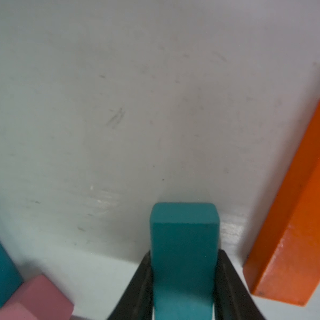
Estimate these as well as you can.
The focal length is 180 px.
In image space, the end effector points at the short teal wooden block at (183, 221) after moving up.
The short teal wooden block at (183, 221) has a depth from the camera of seven centimetres.
